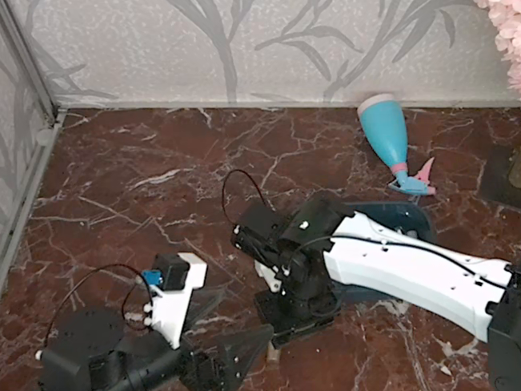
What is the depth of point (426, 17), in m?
1.117
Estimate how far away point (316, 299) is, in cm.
72.2
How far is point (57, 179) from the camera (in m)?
1.115
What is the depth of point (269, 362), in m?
0.887
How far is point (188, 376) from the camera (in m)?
0.616
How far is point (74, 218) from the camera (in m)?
1.058
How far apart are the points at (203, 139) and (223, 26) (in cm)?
22.5
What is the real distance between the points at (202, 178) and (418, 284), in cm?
64.2
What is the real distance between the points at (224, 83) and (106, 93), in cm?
25.5
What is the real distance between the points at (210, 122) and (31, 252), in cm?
41.2
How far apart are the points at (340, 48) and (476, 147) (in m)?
0.336
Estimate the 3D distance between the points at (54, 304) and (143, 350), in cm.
42.9
